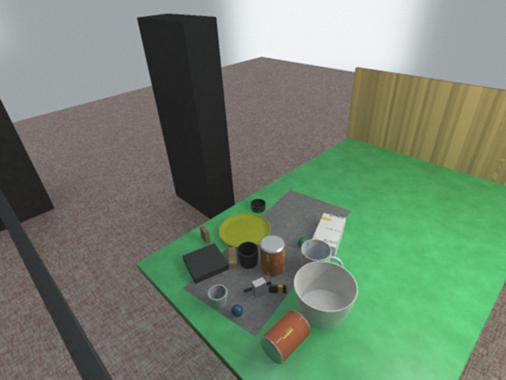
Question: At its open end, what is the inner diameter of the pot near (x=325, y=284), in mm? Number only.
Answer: 157

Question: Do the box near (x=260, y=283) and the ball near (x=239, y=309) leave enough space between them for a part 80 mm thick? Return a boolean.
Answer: False

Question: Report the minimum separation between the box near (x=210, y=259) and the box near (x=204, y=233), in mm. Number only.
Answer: 34

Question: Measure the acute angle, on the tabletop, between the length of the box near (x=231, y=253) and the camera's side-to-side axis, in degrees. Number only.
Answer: 84

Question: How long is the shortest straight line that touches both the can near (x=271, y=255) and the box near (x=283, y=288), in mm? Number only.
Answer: 50

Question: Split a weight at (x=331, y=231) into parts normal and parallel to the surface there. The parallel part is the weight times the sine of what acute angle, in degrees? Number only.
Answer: 0

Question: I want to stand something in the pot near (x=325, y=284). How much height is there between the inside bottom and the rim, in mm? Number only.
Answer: 96

